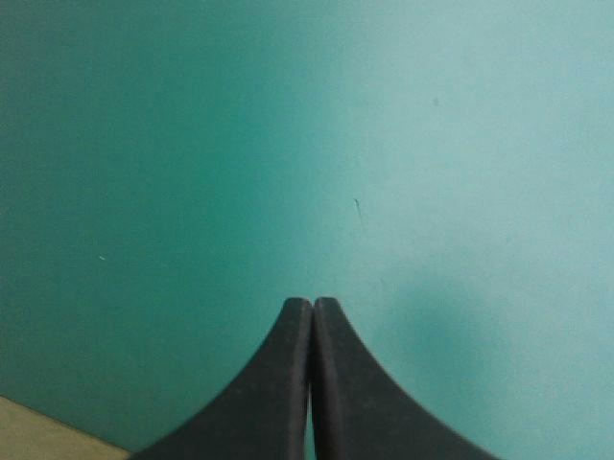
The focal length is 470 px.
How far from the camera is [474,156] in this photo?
1.053ft

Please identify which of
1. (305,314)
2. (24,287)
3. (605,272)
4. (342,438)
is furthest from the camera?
(24,287)

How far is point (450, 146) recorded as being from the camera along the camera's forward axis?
0.33 meters

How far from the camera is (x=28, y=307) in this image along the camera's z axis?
388mm

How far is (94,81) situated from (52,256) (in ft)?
0.52

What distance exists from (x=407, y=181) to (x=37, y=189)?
1.035 ft

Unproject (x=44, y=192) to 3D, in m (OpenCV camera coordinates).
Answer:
(-0.226, -0.014, 0.413)

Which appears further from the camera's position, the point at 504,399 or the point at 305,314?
the point at 504,399

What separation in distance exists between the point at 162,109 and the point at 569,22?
12.21 inches

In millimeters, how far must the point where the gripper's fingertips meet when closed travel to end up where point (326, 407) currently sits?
42

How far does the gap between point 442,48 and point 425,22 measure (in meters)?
0.03

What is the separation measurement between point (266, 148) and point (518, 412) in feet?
0.79

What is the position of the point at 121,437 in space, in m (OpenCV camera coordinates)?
(-0.131, 0.164, 0.340)

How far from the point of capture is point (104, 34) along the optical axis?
43.8 cm

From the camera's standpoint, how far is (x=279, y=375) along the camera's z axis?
0.08 metres

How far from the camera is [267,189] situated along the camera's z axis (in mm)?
355

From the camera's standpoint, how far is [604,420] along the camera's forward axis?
270 millimetres

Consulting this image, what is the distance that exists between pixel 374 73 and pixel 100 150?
0.24 m

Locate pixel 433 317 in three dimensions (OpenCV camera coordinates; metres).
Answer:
(0.081, 0.070, 0.302)

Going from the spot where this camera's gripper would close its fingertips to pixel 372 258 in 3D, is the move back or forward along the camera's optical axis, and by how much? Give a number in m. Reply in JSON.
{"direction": "forward", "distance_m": 0.200}

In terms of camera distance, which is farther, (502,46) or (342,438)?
(502,46)

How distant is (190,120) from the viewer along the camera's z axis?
38.9cm

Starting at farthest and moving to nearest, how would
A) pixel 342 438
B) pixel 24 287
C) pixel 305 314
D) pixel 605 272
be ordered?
pixel 24 287 > pixel 605 272 > pixel 305 314 > pixel 342 438

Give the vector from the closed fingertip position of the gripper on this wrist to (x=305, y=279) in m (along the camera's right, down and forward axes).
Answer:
(-0.002, 0.018, 0.208)

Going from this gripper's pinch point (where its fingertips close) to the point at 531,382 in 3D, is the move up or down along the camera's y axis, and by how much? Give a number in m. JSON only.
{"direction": "down", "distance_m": 0.072}

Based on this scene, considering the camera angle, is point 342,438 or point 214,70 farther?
point 214,70

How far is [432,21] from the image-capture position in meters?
0.35
